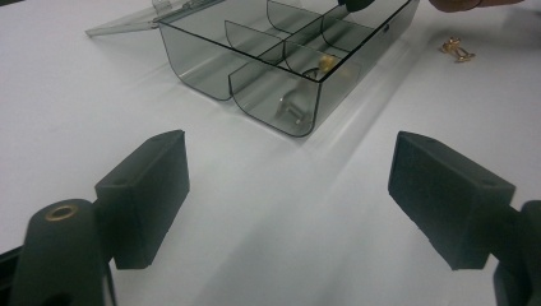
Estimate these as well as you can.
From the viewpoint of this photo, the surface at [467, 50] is 25.2 centimeters away.
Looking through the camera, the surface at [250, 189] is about 14.4 centimeters away.
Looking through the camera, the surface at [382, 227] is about 12.9 centimeters away.
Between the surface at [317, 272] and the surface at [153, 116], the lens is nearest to the surface at [317, 272].
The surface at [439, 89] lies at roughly 20.9 centimeters from the camera.
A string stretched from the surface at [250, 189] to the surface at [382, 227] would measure 6.6 centimeters.
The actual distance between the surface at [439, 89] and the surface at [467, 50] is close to 8.3 centimeters.
